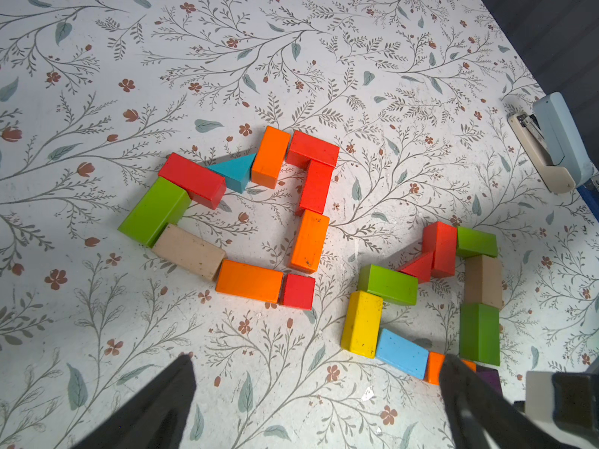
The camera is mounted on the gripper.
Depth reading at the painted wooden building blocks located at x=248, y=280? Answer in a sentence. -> That's 24.6 centimeters.
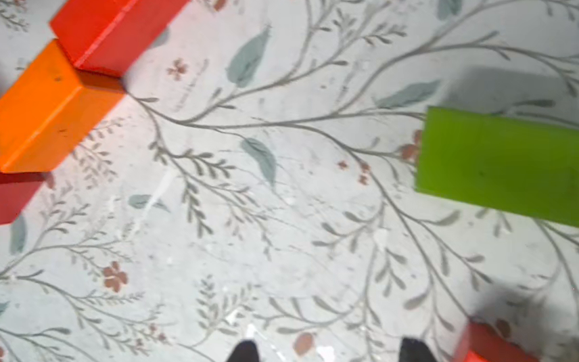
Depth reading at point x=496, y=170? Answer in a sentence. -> That's 15.3 centimeters.
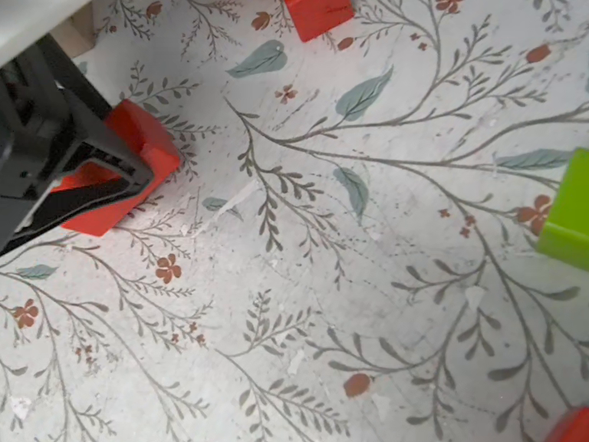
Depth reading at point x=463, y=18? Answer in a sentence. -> That's 25.0 centimeters.
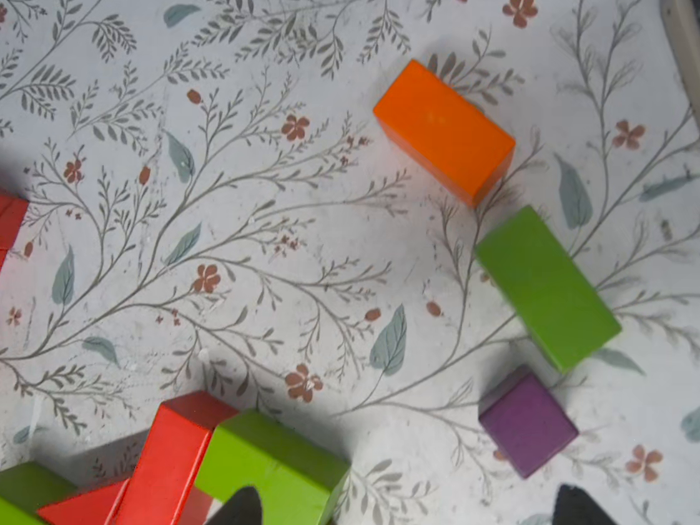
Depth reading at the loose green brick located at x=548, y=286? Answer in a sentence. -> That's 16.2 centimeters.
